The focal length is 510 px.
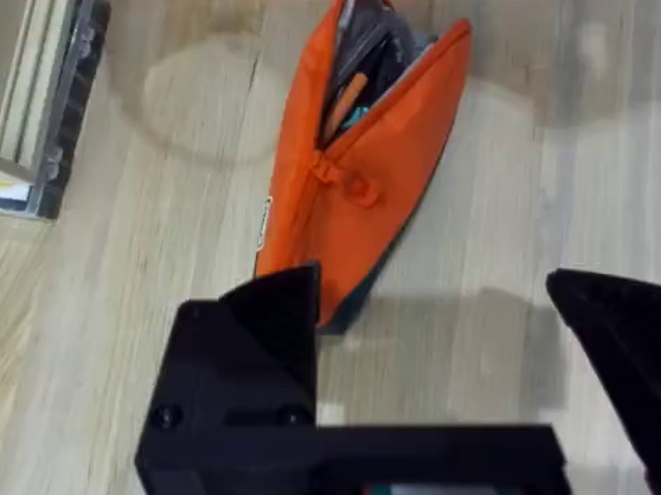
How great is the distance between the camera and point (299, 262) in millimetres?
307

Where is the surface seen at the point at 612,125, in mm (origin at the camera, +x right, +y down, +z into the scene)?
(205, -88, 373)

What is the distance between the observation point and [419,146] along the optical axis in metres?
0.330

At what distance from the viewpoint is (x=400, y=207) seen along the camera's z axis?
13.25 inches

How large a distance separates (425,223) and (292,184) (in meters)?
0.121

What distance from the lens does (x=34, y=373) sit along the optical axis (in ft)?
1.274

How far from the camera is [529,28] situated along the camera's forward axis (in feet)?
1.290

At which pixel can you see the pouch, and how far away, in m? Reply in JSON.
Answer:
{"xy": [358, 177], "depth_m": 0.312}

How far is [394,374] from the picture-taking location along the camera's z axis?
0.358m

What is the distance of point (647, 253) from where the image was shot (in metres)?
0.354

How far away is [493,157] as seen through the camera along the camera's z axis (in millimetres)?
378

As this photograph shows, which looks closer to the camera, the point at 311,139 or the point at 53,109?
the point at 311,139

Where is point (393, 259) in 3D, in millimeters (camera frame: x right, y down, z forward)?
(46, 9, 373)

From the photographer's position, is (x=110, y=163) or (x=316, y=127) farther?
(x=110, y=163)

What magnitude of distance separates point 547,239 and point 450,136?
0.103 metres

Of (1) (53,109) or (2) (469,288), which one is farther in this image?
(1) (53,109)

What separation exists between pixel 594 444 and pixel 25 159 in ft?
1.458

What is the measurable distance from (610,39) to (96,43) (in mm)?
409
